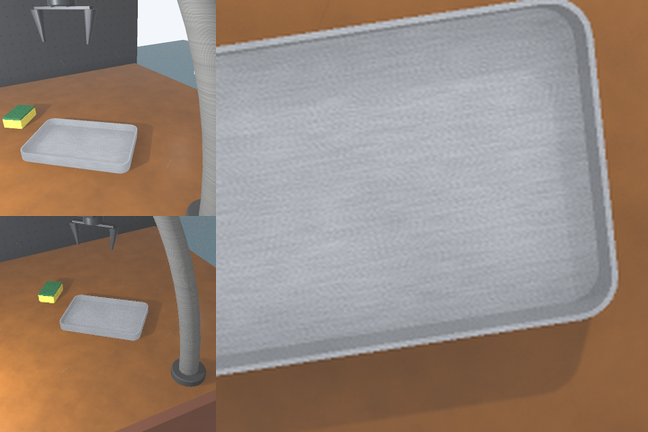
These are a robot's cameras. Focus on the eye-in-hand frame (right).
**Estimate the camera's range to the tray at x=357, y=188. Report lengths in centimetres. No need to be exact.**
Approximately 37cm

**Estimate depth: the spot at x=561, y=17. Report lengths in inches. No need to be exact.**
Approximately 14in

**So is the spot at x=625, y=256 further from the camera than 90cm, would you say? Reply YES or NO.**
NO

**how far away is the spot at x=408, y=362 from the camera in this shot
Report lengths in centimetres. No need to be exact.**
Approximately 39cm

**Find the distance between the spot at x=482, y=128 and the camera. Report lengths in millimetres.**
Approximately 368mm

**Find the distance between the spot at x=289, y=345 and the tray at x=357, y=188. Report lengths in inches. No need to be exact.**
Approximately 4in

